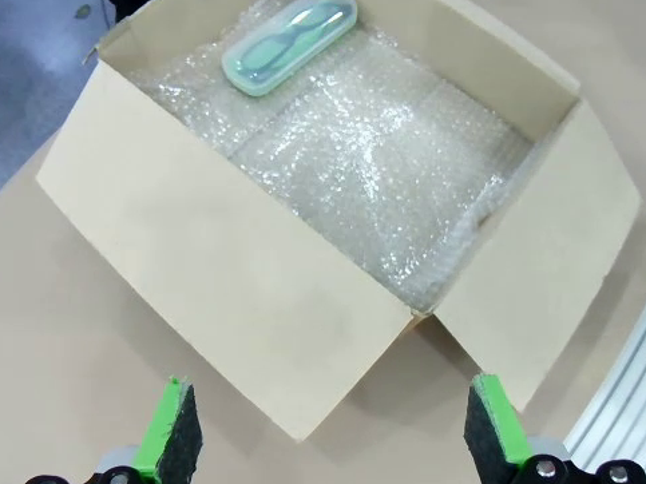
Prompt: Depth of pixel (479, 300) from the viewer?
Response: Roughly 320 millimetres

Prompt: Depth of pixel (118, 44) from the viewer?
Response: Roughly 390 millimetres

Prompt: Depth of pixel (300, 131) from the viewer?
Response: Roughly 459 millimetres

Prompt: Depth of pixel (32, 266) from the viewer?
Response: Roughly 421 millimetres

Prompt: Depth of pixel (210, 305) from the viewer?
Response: Roughly 346 millimetres

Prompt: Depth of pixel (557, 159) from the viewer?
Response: Roughly 352 millimetres

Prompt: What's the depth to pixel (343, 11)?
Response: Roughly 475 millimetres

